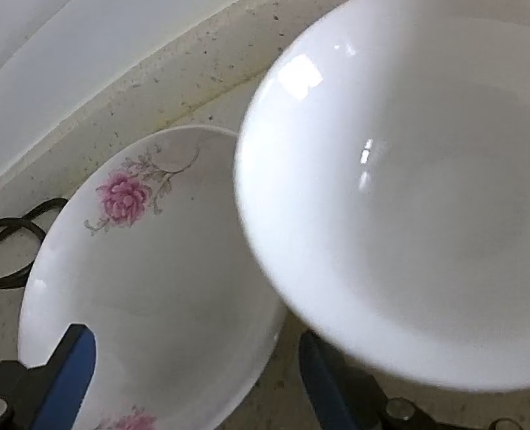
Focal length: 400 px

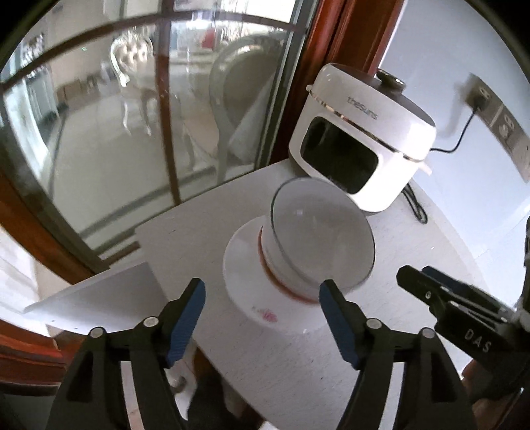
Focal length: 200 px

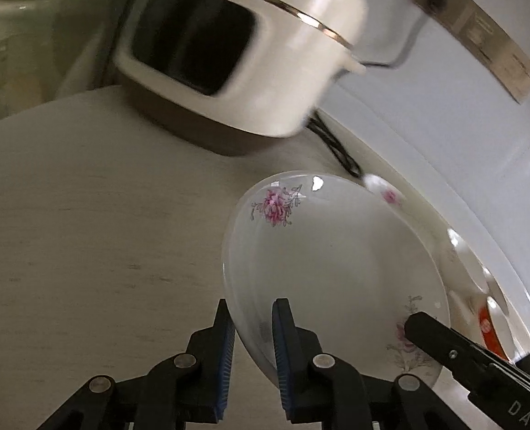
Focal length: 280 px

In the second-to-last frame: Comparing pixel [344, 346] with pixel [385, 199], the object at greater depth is pixel [385, 199].
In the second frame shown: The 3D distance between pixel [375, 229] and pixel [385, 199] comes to 72 millimeters.
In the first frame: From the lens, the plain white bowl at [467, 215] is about 120 millimeters away.
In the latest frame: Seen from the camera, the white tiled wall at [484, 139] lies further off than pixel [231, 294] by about 263 millimeters.
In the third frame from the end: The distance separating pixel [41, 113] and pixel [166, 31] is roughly 98 millimeters.
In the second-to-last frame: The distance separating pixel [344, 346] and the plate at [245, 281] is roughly 156 millimeters.
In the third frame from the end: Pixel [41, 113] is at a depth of 222 millimeters.
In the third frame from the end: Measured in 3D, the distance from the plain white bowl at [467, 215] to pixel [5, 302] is 261 millimeters.
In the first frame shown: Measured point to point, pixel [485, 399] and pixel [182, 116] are 209 millimeters apart.
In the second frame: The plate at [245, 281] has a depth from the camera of 217 millimeters.
